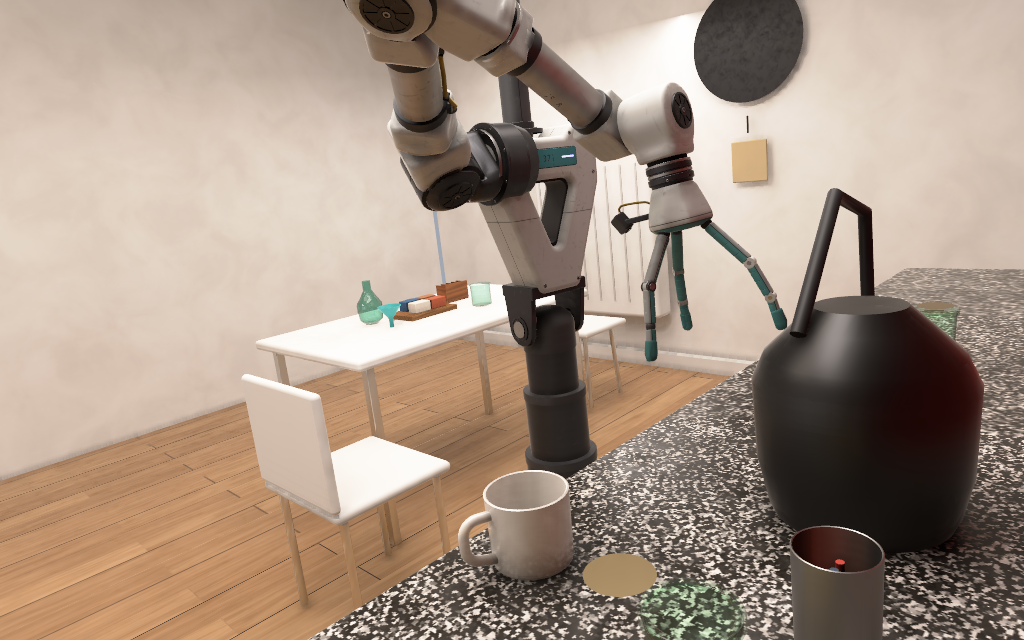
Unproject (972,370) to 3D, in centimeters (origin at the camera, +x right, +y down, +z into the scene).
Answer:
(43.8, 4.8, 63.3)

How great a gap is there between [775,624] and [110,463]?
401.2 cm

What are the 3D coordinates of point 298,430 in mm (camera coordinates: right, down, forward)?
(-588, 304, 1832)

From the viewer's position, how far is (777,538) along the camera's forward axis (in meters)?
0.695

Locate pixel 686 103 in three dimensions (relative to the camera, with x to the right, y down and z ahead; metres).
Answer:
(0.224, -0.278, 0.854)

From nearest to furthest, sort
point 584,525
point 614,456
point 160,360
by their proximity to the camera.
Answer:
point 584,525 < point 614,456 < point 160,360

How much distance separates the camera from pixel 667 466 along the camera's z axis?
0.886m

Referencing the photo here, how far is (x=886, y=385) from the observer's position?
608 mm

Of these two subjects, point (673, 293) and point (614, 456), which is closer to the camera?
point (614, 456)

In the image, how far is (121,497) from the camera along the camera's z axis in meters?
3.228

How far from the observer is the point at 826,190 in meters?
3.422

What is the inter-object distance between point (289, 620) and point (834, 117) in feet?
10.729

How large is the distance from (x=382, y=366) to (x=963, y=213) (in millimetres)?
3766

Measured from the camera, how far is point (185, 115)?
4.170m

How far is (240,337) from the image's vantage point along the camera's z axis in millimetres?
4519

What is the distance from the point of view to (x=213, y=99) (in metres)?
4.284

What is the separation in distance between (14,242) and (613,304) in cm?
342.8

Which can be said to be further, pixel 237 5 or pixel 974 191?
pixel 237 5

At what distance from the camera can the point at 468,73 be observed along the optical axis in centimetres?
497.6

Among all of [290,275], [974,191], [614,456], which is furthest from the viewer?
[290,275]

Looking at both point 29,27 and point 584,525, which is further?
point 29,27

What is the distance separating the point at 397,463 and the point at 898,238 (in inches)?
104.61

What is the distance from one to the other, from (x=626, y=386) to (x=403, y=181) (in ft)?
8.505
